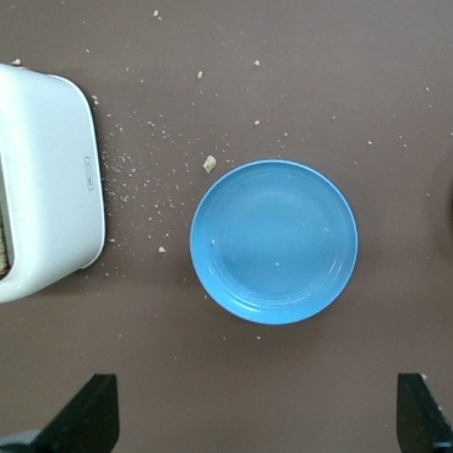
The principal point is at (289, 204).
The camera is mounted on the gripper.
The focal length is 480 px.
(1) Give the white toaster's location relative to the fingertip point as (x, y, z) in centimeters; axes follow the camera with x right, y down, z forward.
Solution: [-21.8, -8.4, 27.1]
